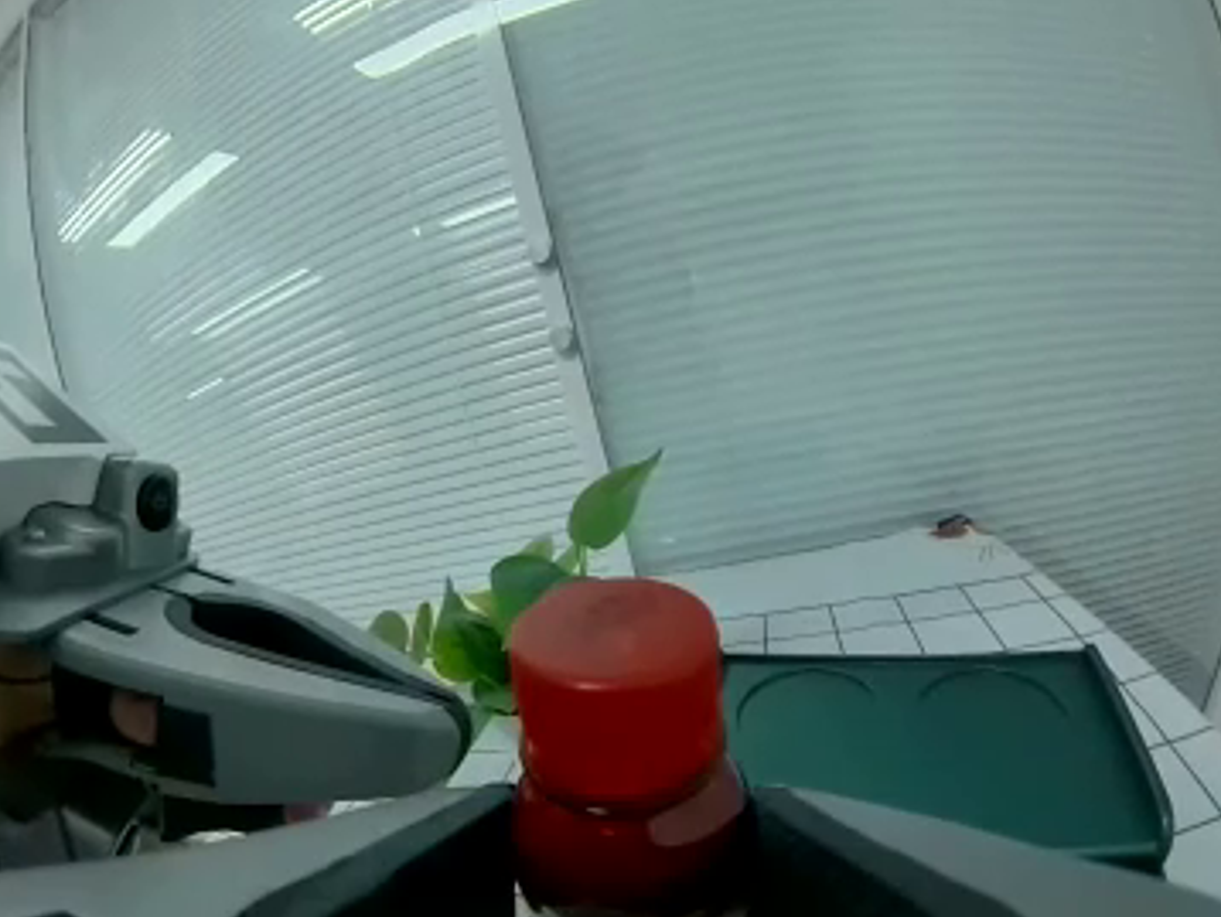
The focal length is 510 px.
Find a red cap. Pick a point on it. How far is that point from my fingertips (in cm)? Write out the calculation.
Where the fingertips would meet: at (601, 780), depth: about 10.7 cm
Red cap: at (615, 659), depth: about 8.0 cm
Ahead = object depth - fingertip depth = 8.0 - 10.7 = -2.7 cm
Right of the fingertips: about 0.4 cm
Down from the fingertips: about -3.4 cm
Straight-line distance = sqrt(ahead^2 + right^2 + down^2) = sqrt((-2.7)^2 + 0.4^2 + (-3.4)^2) = 4.4 cm
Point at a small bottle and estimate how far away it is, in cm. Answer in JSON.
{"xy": [632, 847], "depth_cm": 8.4}
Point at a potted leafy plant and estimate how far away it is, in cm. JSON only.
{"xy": [458, 635], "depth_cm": 34.2}
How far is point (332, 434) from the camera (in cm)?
70.8
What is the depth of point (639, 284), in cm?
59.4
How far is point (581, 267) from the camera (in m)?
0.594
